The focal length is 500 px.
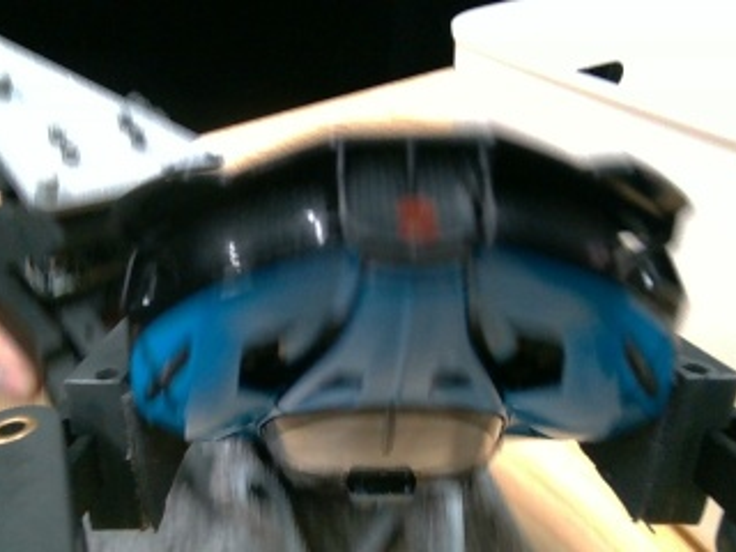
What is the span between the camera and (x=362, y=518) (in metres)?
0.18

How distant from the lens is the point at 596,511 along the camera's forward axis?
0.20 meters

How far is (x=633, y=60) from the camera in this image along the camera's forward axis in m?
0.29

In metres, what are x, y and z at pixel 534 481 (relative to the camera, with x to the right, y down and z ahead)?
(0.070, 0.087, 0.215)

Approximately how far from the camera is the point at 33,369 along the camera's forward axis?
156mm

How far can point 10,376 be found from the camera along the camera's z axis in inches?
6.05

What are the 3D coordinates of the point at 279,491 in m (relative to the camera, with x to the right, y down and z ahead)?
(-0.032, 0.078, 0.178)

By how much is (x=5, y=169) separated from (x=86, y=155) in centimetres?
2.1

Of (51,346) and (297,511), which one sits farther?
(297,511)

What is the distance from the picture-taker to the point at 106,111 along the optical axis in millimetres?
153

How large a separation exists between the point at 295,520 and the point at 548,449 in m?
0.12

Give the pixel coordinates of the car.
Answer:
(396, 334)

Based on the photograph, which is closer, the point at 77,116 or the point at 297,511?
the point at 77,116

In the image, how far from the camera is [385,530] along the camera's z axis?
7.24 inches

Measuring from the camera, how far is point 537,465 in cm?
22.1

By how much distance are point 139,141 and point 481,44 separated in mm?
142

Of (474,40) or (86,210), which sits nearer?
(86,210)

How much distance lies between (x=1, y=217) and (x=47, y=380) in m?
0.06
